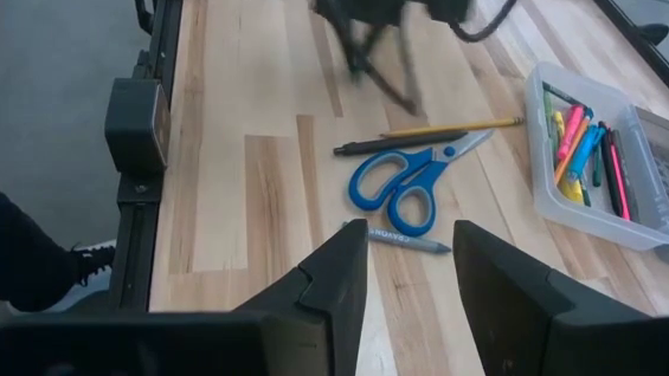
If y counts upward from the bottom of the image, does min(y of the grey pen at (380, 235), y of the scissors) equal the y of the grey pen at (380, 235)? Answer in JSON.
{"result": "yes"}
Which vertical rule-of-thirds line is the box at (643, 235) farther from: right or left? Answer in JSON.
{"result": "left"}
